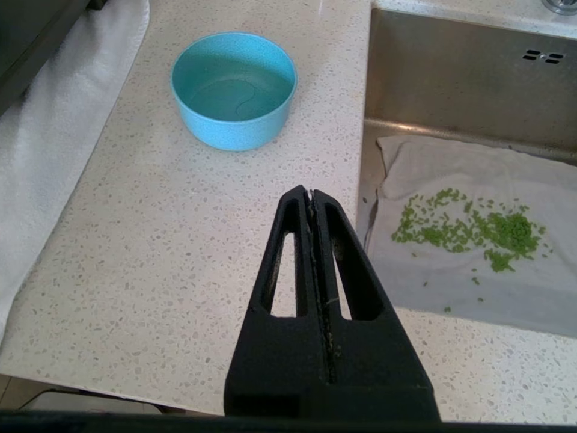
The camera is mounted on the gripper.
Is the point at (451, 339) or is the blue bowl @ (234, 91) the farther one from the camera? blue bowl @ (234, 91)
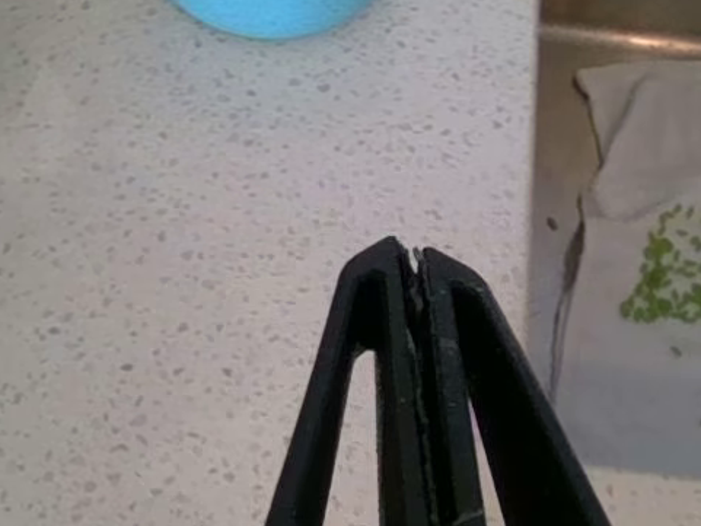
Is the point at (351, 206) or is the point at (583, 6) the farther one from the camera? point at (583, 6)
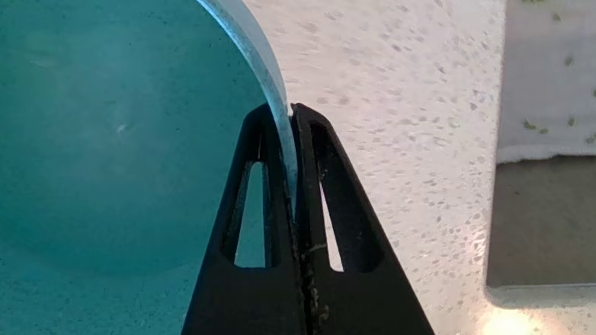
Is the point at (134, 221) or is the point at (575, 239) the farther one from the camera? point at (575, 239)
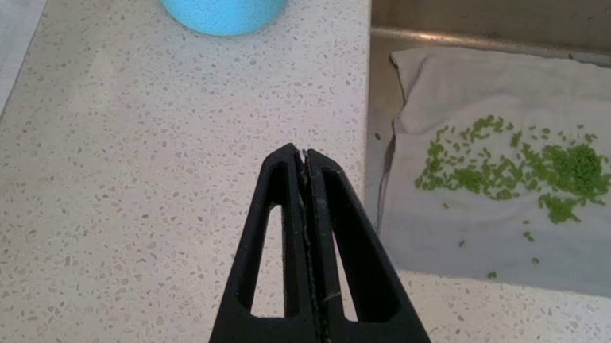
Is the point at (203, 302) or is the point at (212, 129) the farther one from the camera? point at (212, 129)
